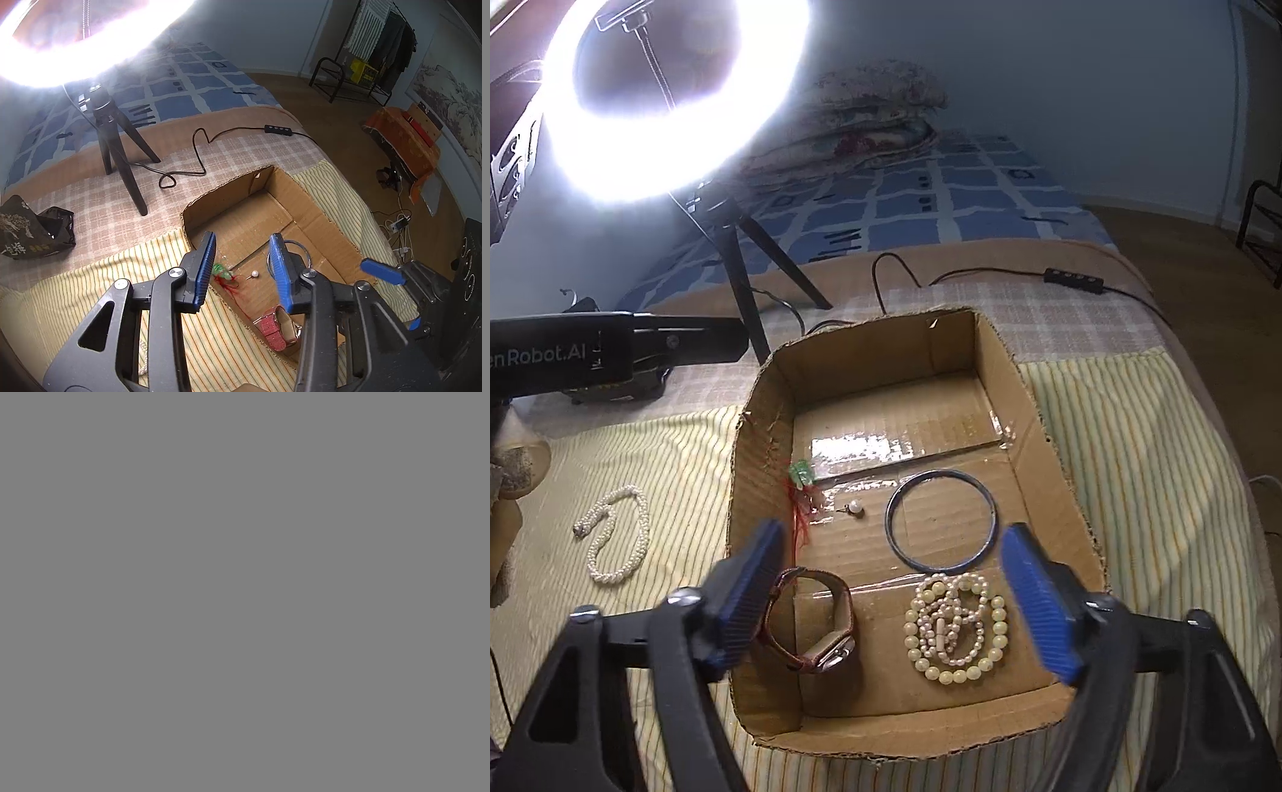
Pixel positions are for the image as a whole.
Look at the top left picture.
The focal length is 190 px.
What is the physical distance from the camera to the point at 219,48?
118.6 centimetres

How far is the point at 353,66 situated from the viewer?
4.479 feet

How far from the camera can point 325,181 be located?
1.179 feet

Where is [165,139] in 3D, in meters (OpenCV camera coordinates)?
(-0.160, -0.108, 0.360)

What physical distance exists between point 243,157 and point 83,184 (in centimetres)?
32.9

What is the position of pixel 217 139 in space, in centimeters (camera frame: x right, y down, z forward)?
(-5.2, -10.9, 38.3)

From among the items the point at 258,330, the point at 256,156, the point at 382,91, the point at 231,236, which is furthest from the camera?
the point at 382,91

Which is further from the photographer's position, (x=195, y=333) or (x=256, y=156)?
(x=256, y=156)

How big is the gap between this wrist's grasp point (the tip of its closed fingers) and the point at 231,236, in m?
0.135

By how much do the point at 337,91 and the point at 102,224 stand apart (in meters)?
1.853

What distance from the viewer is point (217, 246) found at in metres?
0.249

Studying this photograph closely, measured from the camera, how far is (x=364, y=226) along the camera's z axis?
1.042 ft

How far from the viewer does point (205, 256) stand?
9.4cm

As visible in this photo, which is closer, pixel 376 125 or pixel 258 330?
pixel 258 330

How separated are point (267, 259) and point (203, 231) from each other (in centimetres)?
10.0

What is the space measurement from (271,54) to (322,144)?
42.96 inches

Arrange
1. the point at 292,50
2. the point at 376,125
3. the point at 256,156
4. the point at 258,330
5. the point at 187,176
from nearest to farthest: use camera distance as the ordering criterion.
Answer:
the point at 258,330, the point at 187,176, the point at 256,156, the point at 376,125, the point at 292,50

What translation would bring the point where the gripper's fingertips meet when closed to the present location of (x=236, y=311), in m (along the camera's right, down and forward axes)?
(-0.005, 0.098, 0.043)

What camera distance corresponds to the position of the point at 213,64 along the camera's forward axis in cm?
71.8

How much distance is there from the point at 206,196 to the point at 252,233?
0.092 meters

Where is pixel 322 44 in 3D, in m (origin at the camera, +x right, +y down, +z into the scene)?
(0.881, -1.582, 1.406)

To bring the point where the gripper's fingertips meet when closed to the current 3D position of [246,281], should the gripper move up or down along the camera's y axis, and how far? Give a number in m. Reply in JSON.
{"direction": "down", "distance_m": 0.089}

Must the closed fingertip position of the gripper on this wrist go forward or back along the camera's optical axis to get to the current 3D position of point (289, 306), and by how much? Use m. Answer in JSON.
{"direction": "back", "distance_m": 0.066}

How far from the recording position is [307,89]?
152.9cm

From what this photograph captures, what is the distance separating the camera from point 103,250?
0.213 meters

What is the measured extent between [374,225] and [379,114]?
134.2 cm

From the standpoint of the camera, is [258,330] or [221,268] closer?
[258,330]
